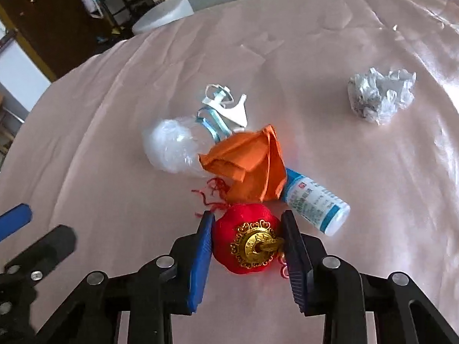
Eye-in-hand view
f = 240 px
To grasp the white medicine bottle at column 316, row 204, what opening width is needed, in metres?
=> roughly 0.019 metres
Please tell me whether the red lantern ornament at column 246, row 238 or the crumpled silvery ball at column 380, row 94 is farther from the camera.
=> the crumpled silvery ball
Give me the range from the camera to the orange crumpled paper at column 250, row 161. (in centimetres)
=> roughly 11.8 centimetres
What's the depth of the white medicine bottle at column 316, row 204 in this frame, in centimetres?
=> roughly 11.2 centimetres
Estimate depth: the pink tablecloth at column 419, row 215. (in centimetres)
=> roughly 10.6 centimetres
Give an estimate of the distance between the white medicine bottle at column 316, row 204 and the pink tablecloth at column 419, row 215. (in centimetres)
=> roughly 6.4 centimetres
